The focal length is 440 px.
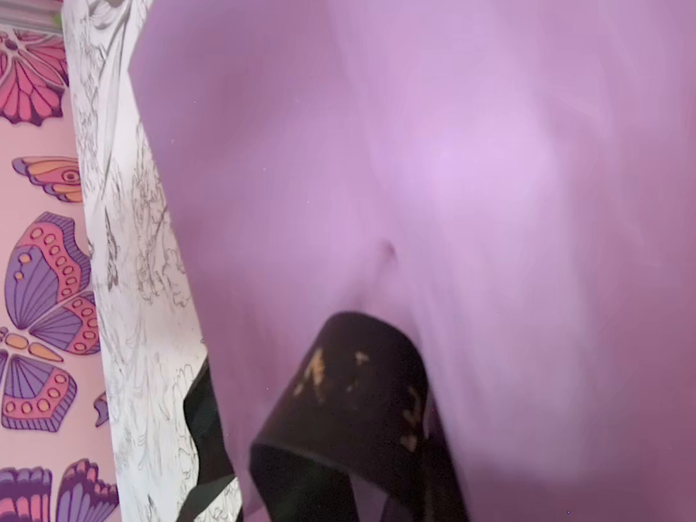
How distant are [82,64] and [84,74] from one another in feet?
0.043

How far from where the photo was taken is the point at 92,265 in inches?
23.63

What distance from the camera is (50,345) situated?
65.6cm

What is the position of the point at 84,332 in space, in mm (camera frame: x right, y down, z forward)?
(-349, 88, 676)

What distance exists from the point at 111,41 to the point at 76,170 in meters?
0.330

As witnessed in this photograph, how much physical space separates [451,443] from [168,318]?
301 mm

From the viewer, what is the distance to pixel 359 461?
7.8 cm

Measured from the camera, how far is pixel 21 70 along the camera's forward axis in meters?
0.652

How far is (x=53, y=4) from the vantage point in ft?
2.115

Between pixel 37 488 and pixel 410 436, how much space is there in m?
0.719

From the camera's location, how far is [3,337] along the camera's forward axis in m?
0.631

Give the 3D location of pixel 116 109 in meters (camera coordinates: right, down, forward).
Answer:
(-0.198, -0.127, 0.416)

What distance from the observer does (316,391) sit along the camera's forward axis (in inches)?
3.37

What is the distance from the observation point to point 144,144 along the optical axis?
35.9cm

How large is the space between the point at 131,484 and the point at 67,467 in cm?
16.8

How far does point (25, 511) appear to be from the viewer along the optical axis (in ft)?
2.089

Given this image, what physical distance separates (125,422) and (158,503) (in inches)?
4.82

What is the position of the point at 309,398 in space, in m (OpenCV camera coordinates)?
(-0.006, 0.024, 0.085)
